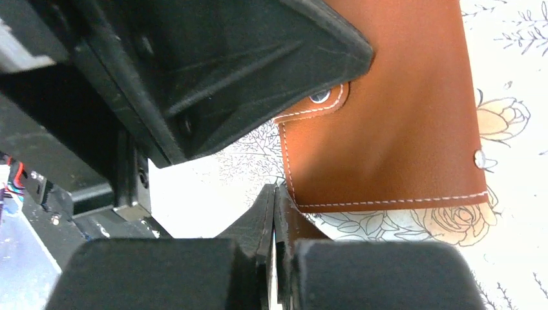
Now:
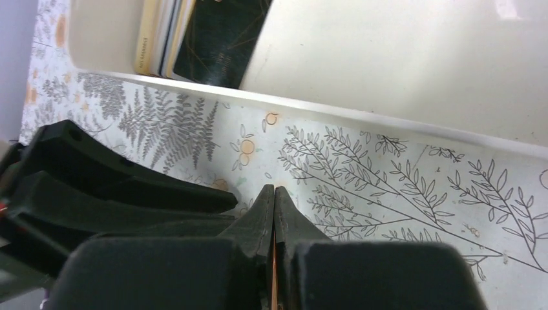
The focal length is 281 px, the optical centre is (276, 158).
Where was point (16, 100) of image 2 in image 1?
out of view
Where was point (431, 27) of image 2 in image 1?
out of view
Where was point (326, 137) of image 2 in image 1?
out of view
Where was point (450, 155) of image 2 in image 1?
out of view
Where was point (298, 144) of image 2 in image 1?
out of view
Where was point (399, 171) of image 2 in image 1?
out of view
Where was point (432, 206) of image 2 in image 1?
out of view
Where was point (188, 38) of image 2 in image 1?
out of view
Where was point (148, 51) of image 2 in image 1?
out of view
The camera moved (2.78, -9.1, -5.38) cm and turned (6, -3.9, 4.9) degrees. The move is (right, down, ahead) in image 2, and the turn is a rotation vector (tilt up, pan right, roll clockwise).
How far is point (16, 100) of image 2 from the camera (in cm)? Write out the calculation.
Same point in image 1: out of view, so can't triangulate
Depth by eye ≈ 52.0 cm
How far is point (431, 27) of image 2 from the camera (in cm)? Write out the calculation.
Same point in image 1: out of view, so can't triangulate
Depth by eye ≈ 14.2 cm
